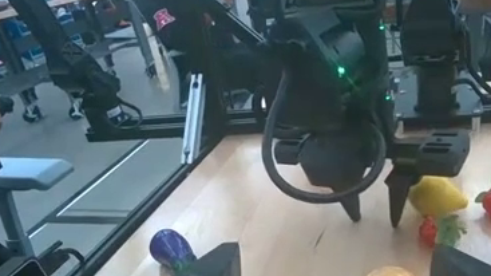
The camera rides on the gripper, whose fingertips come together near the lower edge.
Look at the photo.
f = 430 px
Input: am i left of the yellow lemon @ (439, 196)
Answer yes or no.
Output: yes
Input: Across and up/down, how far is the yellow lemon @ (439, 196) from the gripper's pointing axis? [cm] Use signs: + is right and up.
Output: [12.6, -8.8]
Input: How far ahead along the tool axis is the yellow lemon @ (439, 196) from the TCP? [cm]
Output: 29.6
